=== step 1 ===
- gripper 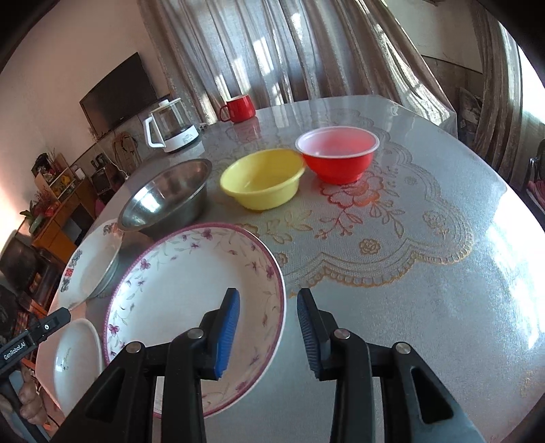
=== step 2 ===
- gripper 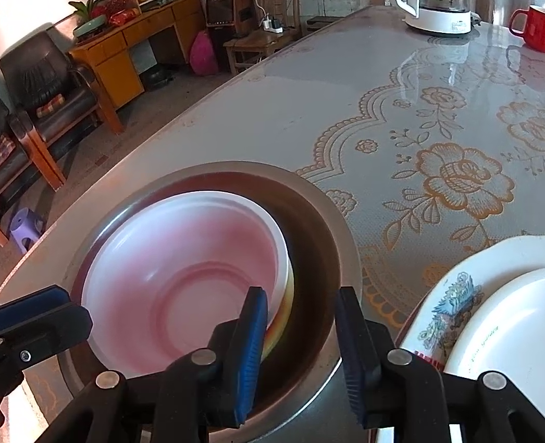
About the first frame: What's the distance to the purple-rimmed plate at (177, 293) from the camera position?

7.9 inches

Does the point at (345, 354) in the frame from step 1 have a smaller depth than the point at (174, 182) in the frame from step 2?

Yes

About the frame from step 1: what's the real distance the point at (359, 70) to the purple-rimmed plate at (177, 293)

70.1 inches

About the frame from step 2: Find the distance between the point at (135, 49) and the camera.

96.6 inches

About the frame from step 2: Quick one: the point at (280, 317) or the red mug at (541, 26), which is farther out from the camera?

The red mug at (541, 26)

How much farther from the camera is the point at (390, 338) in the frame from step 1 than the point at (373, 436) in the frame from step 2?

1.3 inches

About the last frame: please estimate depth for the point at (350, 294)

4.4 inches

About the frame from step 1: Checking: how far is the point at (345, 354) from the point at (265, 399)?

4.2 inches

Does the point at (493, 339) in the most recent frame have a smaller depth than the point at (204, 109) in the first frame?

Yes

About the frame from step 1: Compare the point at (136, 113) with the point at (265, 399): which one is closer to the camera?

The point at (265, 399)

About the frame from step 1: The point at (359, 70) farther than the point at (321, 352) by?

40.3 inches

